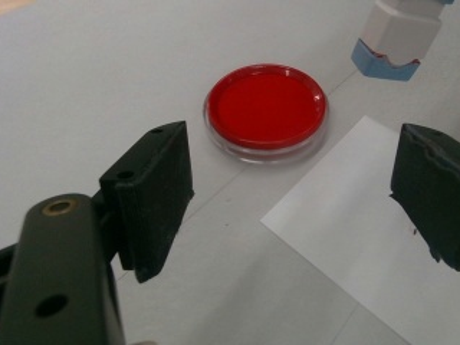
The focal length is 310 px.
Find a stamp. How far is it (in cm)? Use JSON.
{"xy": [398, 38], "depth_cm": 11.9}
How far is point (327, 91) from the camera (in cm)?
22.8
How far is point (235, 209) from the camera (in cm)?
17.1
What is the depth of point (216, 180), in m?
0.183
